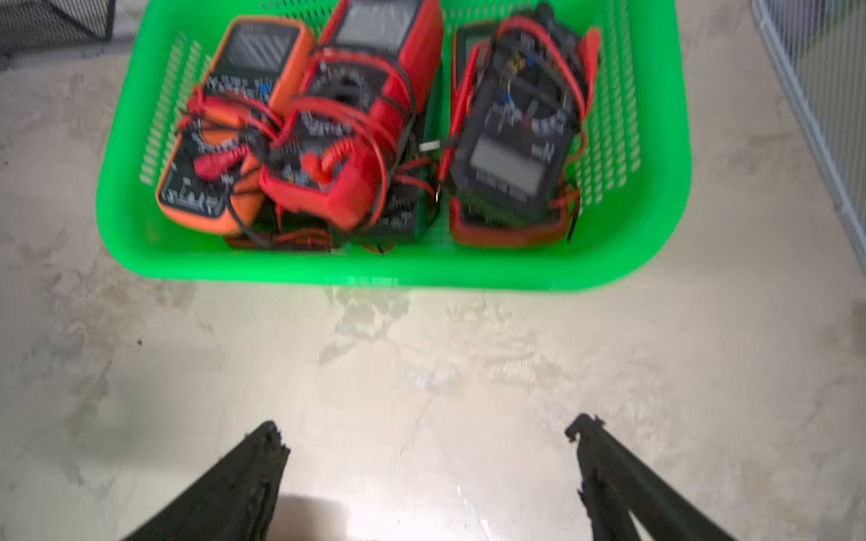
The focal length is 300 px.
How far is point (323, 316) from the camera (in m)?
0.278
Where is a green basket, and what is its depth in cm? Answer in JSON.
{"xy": [633, 171], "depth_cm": 17.5}
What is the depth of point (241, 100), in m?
0.231
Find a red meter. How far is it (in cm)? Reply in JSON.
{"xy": [338, 145], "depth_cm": 17.5}
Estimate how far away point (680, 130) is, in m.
0.158
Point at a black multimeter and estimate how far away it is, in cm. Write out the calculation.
Pixel: (521, 125)
Endpoints: (469, 113), (570, 146)
Size in pixels = √((570 − 469)² + (146 − 113)²) = 106 px
Real size ≈ 6.6 cm
Depth = focal length × real size / size in pixels = 300 × 6.6 / 106 = 18.7 cm
